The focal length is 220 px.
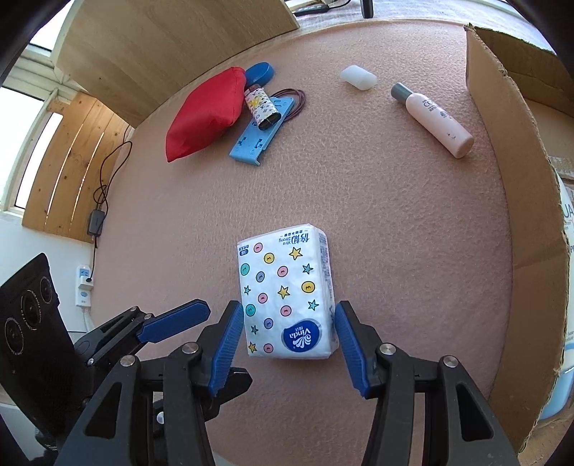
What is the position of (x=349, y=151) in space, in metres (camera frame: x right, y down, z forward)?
(0.044, -0.069, 0.143)

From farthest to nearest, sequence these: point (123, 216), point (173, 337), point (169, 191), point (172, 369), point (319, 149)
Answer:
point (123, 216) → point (169, 191) → point (173, 337) → point (319, 149) → point (172, 369)

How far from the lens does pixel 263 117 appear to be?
16.3cm

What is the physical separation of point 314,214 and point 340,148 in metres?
0.053

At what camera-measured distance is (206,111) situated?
171 mm

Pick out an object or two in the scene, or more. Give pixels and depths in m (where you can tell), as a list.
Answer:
- worktop [395, 222]: 0.121 m
- tissue pack [287, 292]: 0.117 m
- pink mat [359, 215]: 0.133 m
- box [520, 161]
- bottle [432, 118]: 0.100 m

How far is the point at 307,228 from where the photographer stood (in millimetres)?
120

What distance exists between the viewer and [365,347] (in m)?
0.080

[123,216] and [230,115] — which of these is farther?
[123,216]

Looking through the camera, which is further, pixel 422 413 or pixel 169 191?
pixel 169 191

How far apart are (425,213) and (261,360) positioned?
14.8 cm

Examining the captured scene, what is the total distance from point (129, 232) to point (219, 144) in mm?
234

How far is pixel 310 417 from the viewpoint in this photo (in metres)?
0.122

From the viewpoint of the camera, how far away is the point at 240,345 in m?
0.159

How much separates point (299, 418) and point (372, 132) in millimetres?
213

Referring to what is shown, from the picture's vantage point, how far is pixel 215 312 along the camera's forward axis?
0.178 m

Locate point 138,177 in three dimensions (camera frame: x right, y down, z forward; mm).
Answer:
(-287, -138, 339)

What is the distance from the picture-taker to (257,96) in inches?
7.05
